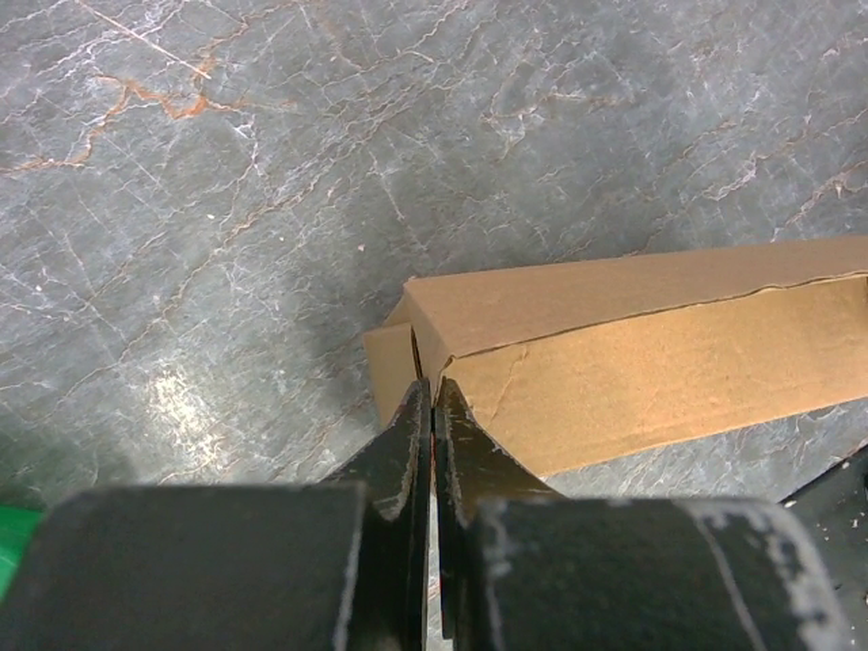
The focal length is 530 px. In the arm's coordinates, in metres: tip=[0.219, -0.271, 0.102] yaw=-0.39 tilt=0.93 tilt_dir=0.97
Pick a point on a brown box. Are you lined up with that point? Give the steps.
Brown box: pixel (583, 362)
Going straight down, the gripper lands at: (387, 379)
Offset right in the picture ≈ 0.044 m
Offset up in the picture ≈ 0.008 m
Picture right, in the arm's axes = (cos(yaw), sin(yaw)) = (cos(-0.39), sin(-0.39)) = (0.925, -0.380)
Picture up, in the arm's axes = (-sin(yaw), cos(yaw)) = (0.380, 0.925)
Move = offset right * picture right + offset up * picture up = 0.044 * (0.925, -0.380) + 0.008 * (0.380, 0.925) = (0.044, -0.009) m
Target = tip + move = (0.219, -0.271) + (0.044, -0.009) = (0.263, -0.280) m
Distance to move = sqrt(0.044^2 + (-0.009)^2) = 0.045 m
Lined up (within 0.02 m)? 0.045 >= 0.02, so no
